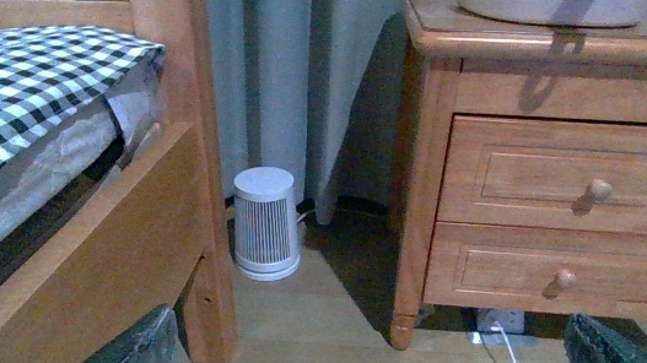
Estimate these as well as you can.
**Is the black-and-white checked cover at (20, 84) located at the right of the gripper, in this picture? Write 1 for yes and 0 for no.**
0

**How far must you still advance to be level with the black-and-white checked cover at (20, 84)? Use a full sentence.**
Moving straight along its axis, the tool tip reaches the level of the black-and-white checked cover at (20, 84) after 25 cm.

